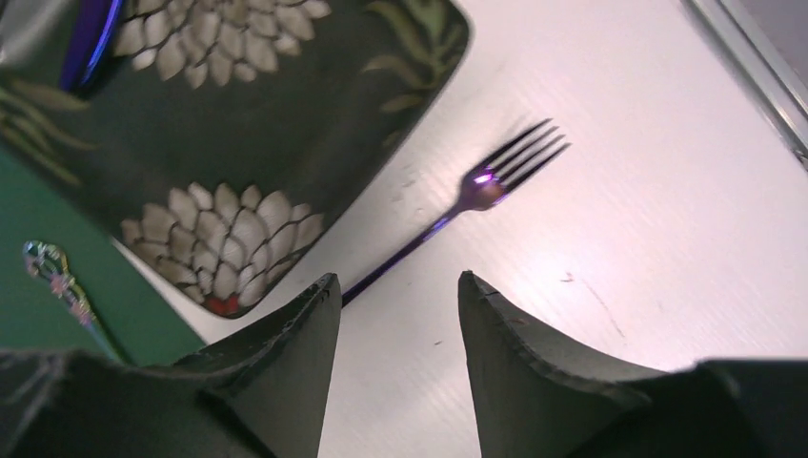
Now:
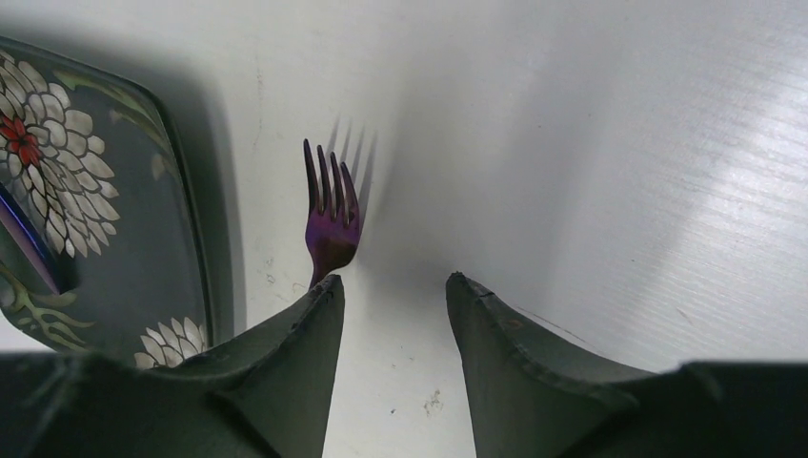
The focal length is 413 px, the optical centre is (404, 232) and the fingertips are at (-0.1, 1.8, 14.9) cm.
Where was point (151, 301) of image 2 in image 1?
[238, 155]
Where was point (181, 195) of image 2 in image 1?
[401, 98]
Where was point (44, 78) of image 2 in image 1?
out of view
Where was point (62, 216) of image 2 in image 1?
[174, 27]
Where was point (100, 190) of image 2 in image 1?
[275, 39]
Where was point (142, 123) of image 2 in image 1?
[408, 29]
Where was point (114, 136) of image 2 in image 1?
[351, 17]
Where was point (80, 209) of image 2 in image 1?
[217, 37]
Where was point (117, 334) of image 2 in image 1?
[131, 172]
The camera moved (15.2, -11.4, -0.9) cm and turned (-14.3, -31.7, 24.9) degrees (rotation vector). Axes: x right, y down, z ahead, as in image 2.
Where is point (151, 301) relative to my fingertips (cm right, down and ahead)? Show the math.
Same point in image 1: (238, 155)
Lens distortion: small
With the camera's turn undone = (238, 155) rotated by (14.3, 31.7, -24.9) degrees = (428, 82)
Disparity in x = 428 − 151 = 277 px
Pixels from centre = 428 − 404 = 24 px
Depth = (focal length × move right − pixels from centre × move ahead) ÷ disparity = (413 × 15.2 − 24 × (-0.9)) ÷ 277 = (6277.6 − (-21.6)) ÷ 277 = 6299.2 ÷ 277 = 22.7 cm
Right of the camera = (x − centre x) × depth ÷ focal length = (151 − 404) × 22.7 ÷ 413 = -13.9 cm
Down from the camera = (y − centre y) × depth ÷ focal length = (301 − 232) × 22.7 ÷ 413 = 3.8 cm
Offset = (right, down, depth) − fingertips = (-13.9, 3.8, 22.7) − (-0.1, 1.8, 14.9) = (-13.8, 2.0, 7.8) cm
Between the fingers? no
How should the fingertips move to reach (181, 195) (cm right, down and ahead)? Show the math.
Same point in image 1: (401, 98)
Lens distortion: small
With the camera's turn undone = (401, 98) rotated by (14.3, 31.7, -24.9) degrees = (559, -94)
Disparity in x = 559 − 181 = 378 px
Pixels from centre = 559 − 404 = 155 px
Depth = (focal length × move right − pixels from centre × move ahead) ÷ disparity = (413 × 15.2 − 155 × (-0.9)) ÷ 378 = (6277.6 − (-139.5)) ÷ 378 = 6417.1 ÷ 378 = 17.0 cm
Right of the camera = (x − centre x) × depth ÷ focal length = (181 − 404) × 17.0 ÷ 413 = -9.2 cm
Down from the camera = (y − centre y) × depth ÷ focal length = (195 − 232) × 17.0 ÷ 413 = -1.5 cm
Offset = (right, down, depth) − fingertips = (-9.2, -1.5, 17.0) − (-0.1, 1.8, 14.9) = (-9.1, -3.3, 2.1) cm
Between the fingers? no
